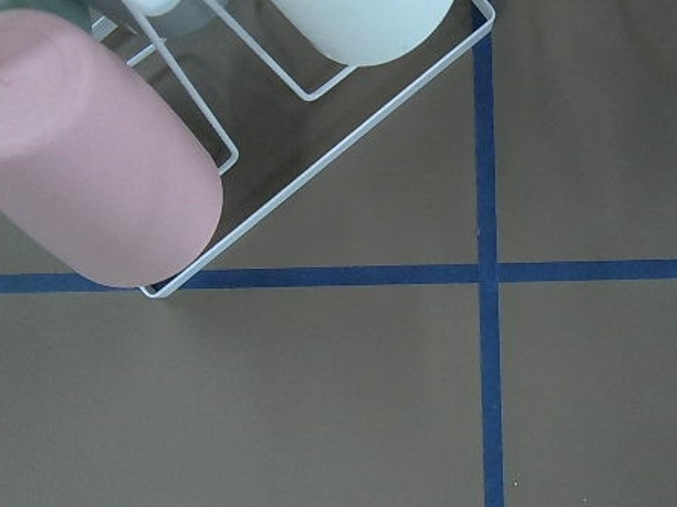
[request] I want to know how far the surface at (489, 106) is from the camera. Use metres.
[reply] roughly 0.364 m
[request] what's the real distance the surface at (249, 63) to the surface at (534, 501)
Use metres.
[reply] roughly 0.267 m
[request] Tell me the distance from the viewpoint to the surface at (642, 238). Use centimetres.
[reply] roughly 35.1 cm
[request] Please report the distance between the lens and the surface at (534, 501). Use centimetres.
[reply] roughly 34.7 cm
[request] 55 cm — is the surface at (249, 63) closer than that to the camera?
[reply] yep
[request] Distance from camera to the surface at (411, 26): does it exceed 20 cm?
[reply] yep
